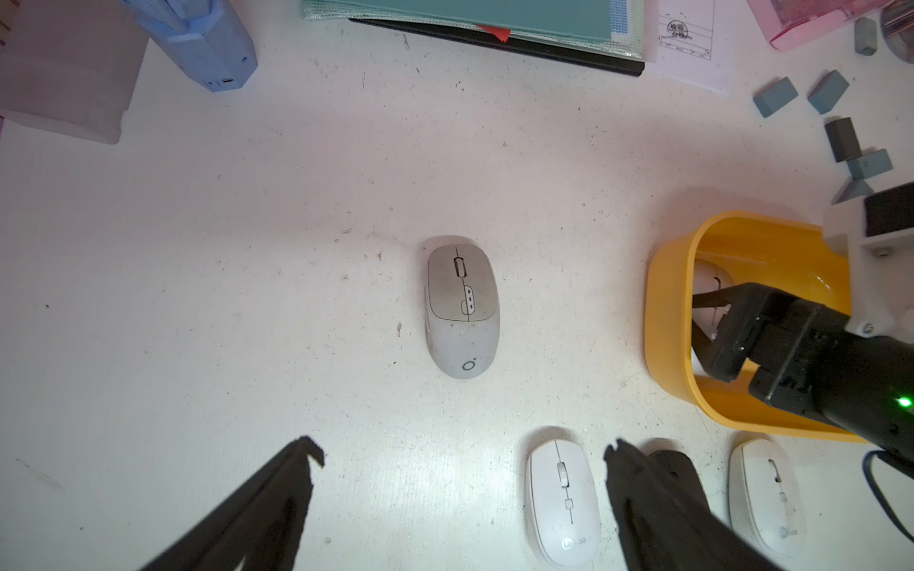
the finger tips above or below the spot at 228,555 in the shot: Above
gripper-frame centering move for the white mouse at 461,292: Right: 0.004 m, down: 0.037 m
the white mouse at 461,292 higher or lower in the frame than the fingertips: Higher
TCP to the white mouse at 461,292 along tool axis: 0.165 m
